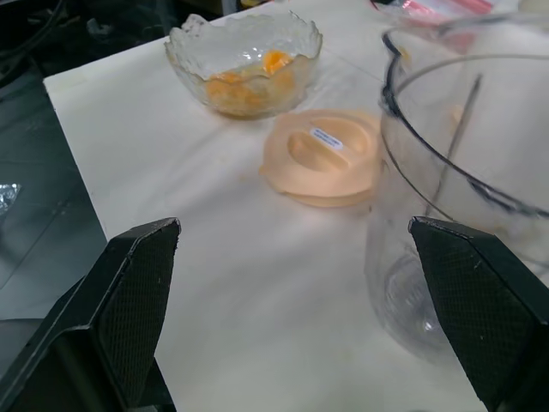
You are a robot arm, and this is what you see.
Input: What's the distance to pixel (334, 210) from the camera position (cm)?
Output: Estimated at 32 centimetres.
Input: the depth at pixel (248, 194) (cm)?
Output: Roughly 34 centimetres.
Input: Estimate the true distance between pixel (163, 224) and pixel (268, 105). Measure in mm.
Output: The distance is about 341 millimetres.
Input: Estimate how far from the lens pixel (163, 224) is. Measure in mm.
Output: It's about 90 millimetres away.
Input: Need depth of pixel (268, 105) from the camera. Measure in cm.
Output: 41 centimetres or so.
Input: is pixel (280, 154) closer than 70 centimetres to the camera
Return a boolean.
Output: true
